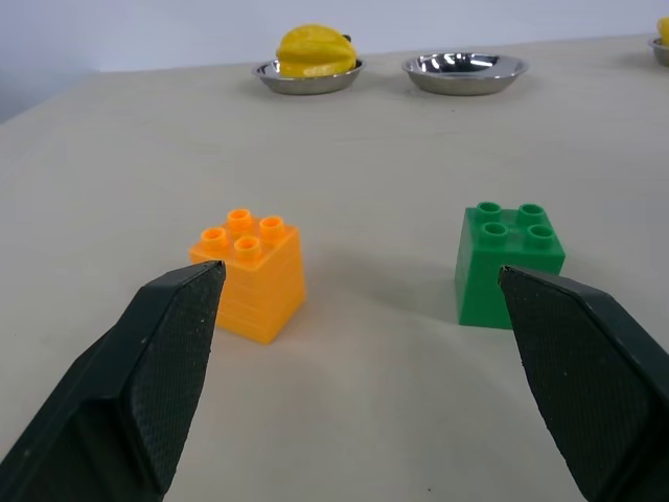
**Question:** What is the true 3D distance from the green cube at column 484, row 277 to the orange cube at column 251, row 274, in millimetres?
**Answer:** Just about 89 millimetres.

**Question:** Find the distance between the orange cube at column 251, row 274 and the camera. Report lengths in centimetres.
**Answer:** It's roughly 15.3 centimetres from the lens.

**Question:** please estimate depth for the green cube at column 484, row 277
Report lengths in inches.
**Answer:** That's 6.3 inches.

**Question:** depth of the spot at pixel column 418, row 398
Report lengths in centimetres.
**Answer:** Close to 14.3 centimetres.

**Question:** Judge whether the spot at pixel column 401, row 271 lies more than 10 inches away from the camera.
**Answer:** no

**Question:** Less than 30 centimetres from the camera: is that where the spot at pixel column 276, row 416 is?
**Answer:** yes

